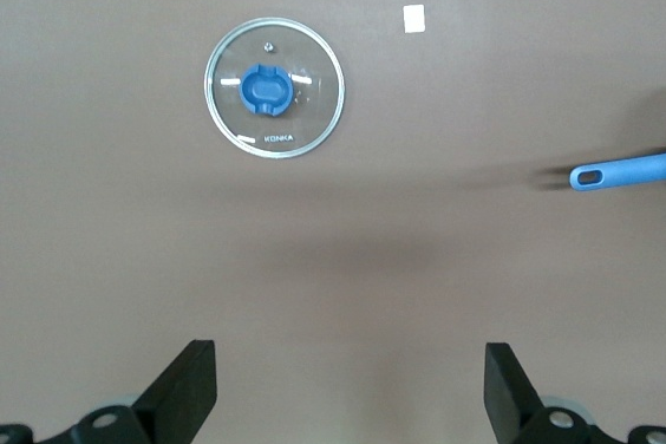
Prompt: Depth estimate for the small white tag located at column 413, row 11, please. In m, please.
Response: It's about 0.562m away.

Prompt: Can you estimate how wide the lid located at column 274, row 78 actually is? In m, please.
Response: Probably around 0.174m.

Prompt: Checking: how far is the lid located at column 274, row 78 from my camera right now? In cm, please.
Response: About 53.1cm.

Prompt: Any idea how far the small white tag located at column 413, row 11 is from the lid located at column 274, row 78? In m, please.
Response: About 0.190m.

